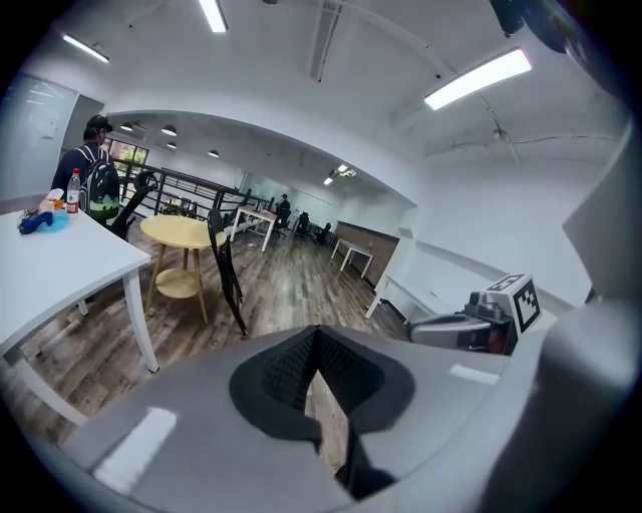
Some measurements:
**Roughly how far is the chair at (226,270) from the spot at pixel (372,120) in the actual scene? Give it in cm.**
324.0 cm

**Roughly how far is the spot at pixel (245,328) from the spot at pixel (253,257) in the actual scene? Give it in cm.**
177.0 cm

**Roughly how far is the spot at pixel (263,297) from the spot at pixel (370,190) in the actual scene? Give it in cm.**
537.8 cm

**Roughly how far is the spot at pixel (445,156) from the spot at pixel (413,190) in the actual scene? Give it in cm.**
98.6 cm

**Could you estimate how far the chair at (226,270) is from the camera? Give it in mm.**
873 mm

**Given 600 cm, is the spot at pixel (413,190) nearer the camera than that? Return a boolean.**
true

